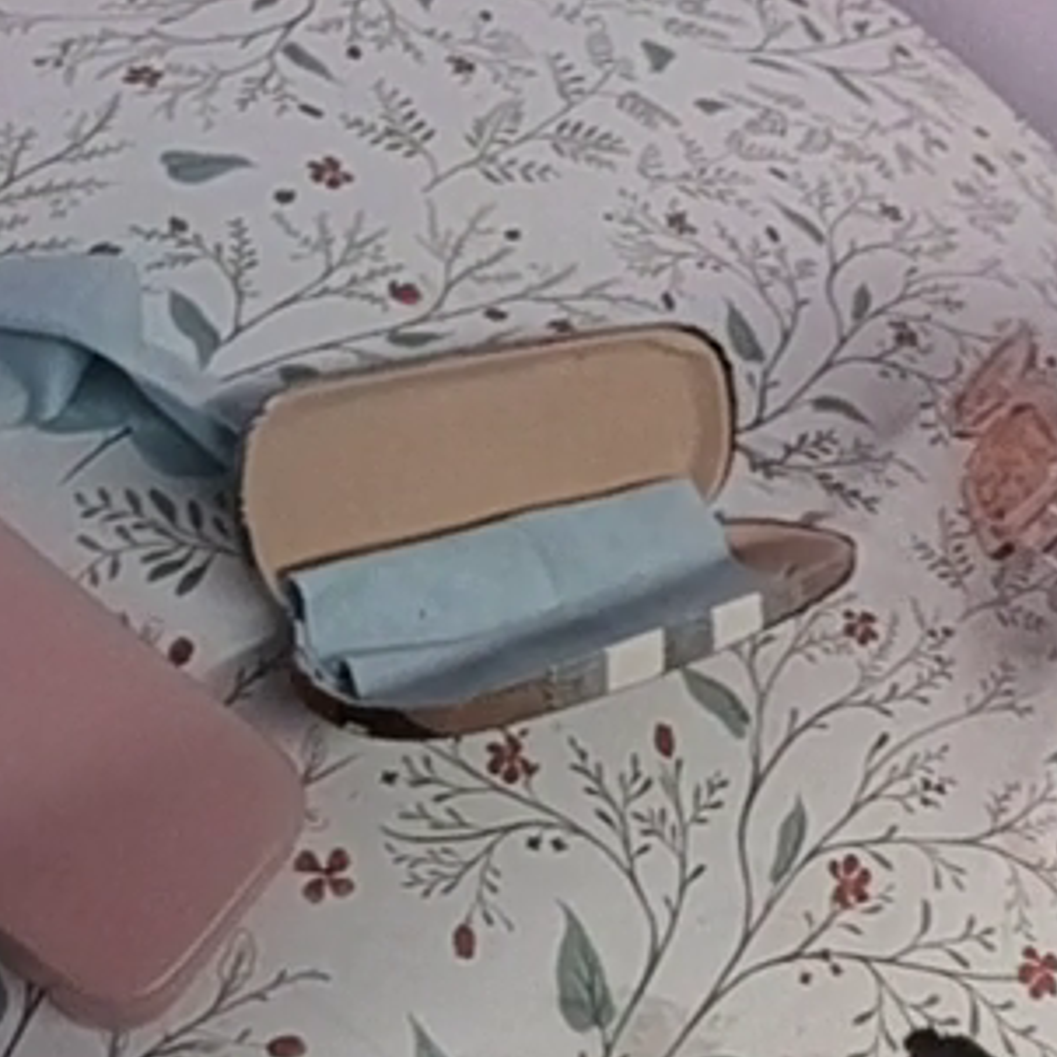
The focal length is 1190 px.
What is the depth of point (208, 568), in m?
0.302
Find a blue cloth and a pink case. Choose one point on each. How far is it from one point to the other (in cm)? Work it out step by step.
Blue cloth: pixel (22, 337), depth ≈ 29.6 cm
Pink case: pixel (54, 782), depth ≈ 22.7 cm
Gap across the image ≈ 10.3 cm
Depth gap = 29.6 − 22.7 = 6.9 cm
Distance = √(gap across the image² + depth gap²) = √(10.3² + 6.9²) = 12.4 cm
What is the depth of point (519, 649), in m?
0.292
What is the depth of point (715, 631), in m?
0.278
